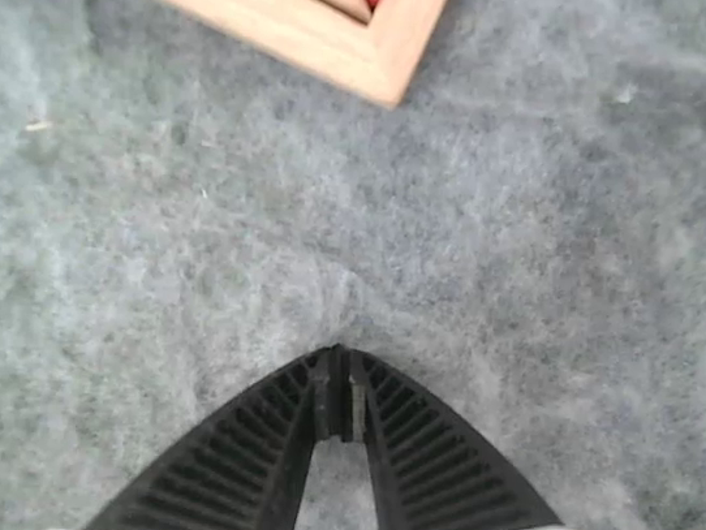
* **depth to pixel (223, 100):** 107 millimeters
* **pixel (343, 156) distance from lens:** 111 millimeters
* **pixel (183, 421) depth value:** 120 millimeters
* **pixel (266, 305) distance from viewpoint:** 116 millimeters
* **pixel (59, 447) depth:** 120 millimeters
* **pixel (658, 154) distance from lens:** 113 millimeters
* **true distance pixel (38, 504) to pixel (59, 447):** 14 millimeters
